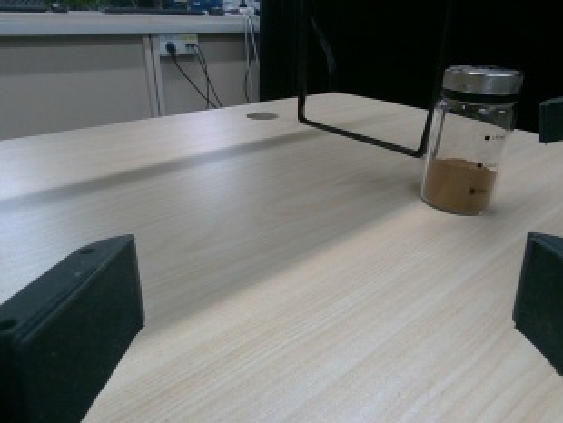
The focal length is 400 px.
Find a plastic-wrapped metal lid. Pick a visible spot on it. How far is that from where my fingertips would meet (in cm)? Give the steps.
Where the fingertips would meet: at (329, 243), depth ≈ 11.4 cm
Plastic-wrapped metal lid: at (489, 80), depth ≈ 27.3 cm
Ahead = object depth − fingertip depth = 27.3 − 11.4 = 15.9 cm
Right of the fingertips ≈ 12.6 cm
Down from the fingertips ≈ -10.3 cm
Distance = √(ahead² + right² + down²) = √(15.9² + 12.6² + (-10.3)²) = 22.8 cm
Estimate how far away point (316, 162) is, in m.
0.42
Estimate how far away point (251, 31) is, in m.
1.83
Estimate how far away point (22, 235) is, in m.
0.27
